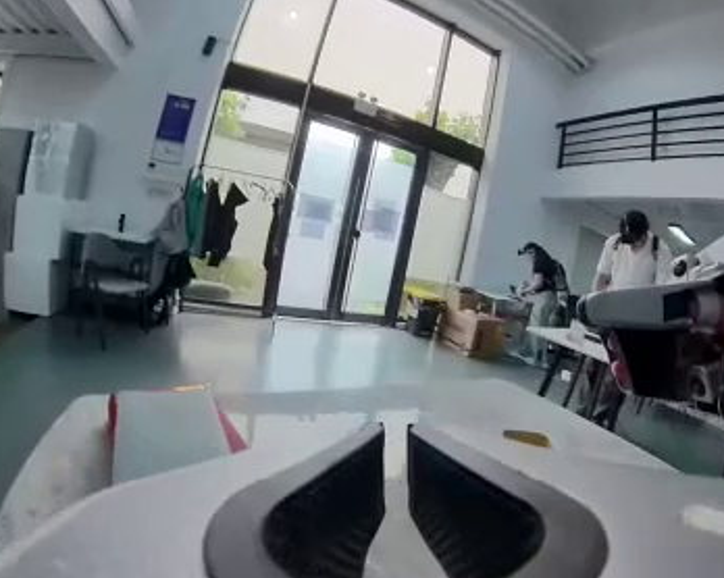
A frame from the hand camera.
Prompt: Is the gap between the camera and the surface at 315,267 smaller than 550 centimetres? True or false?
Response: true

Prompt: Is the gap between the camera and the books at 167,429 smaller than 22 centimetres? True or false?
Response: false

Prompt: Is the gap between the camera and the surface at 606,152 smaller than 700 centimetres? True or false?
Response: true

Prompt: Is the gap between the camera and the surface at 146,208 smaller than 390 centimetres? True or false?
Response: true

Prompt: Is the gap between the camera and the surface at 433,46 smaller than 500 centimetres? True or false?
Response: true

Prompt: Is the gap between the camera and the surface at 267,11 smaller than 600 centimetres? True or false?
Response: true

